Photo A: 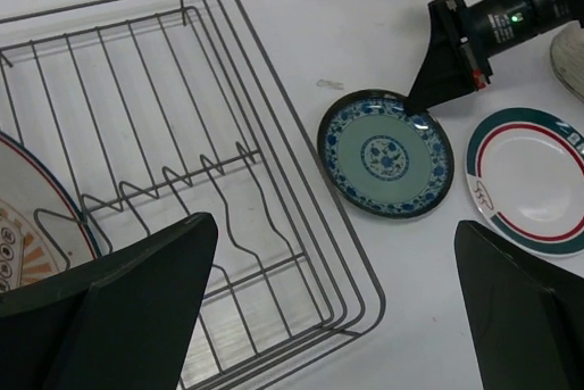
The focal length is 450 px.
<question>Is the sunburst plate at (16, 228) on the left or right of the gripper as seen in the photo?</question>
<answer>left</answer>
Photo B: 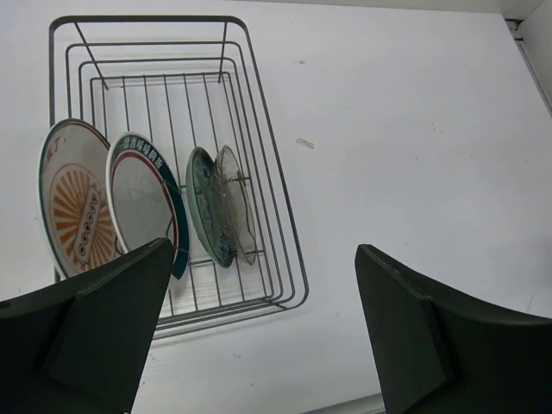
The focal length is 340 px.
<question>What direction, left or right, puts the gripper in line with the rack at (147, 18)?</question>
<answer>left</answer>
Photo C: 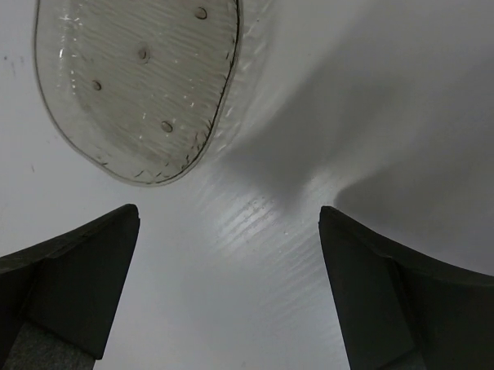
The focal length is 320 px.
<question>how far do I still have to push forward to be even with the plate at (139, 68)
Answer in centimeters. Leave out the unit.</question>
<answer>9.1</answer>
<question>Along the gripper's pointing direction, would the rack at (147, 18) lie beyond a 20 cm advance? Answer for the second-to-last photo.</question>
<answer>yes</answer>
